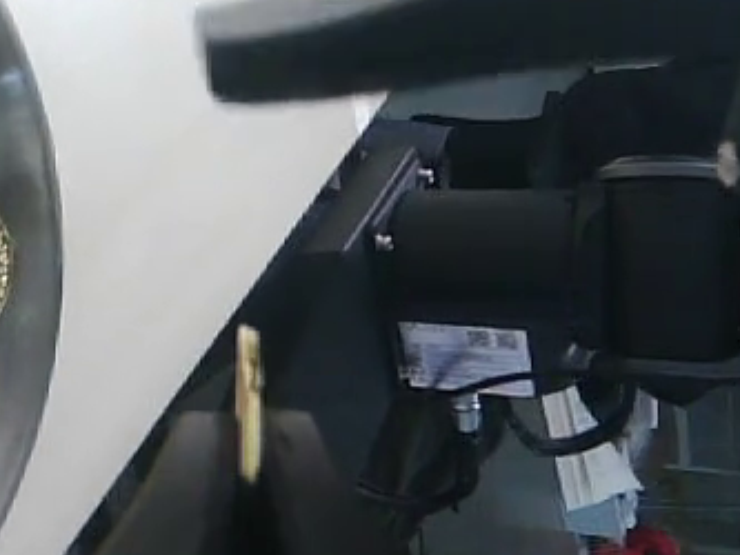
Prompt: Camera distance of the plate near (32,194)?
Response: around 11.5 in

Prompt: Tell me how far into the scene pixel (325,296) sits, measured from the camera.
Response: around 18.7 in

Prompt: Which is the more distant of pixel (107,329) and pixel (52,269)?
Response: pixel (107,329)

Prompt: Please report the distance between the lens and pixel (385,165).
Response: around 21.6 in

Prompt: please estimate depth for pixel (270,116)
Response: around 18.2 in

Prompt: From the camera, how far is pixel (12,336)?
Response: around 11.5 in

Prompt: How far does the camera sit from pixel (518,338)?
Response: around 20.1 in

